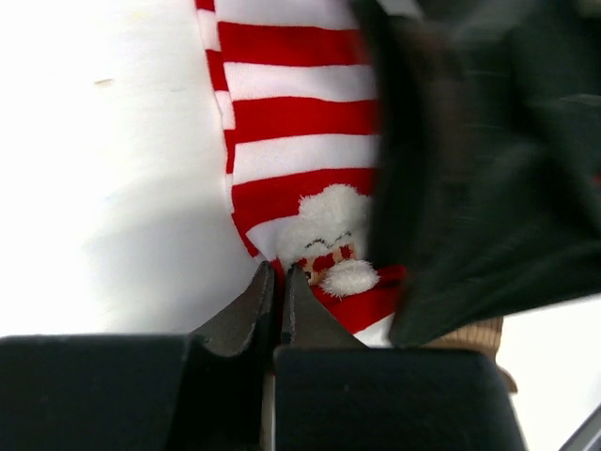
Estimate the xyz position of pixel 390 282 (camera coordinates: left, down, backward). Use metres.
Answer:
(-0.039, 0.024, -0.159)

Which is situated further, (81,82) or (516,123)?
(81,82)

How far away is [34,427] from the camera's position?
2.9cm

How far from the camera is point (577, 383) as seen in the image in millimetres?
269

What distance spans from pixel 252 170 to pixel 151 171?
0.038 m

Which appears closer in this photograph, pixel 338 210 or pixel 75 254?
pixel 75 254

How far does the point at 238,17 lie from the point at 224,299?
0.364ft

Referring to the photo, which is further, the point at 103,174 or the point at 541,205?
the point at 103,174

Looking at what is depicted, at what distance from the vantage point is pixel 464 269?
114 millimetres

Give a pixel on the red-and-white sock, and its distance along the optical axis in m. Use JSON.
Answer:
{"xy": [300, 123], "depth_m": 0.154}

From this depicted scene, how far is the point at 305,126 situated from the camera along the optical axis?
155 millimetres

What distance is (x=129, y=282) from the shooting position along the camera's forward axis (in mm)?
132

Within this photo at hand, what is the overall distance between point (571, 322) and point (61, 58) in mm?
338

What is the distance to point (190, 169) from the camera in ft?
0.464

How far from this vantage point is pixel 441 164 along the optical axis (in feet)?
0.307

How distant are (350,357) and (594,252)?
108 mm

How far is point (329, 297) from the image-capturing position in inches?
5.95

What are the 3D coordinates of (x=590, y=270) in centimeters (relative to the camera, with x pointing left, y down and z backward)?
(-8.8, 1.3, -10.9)
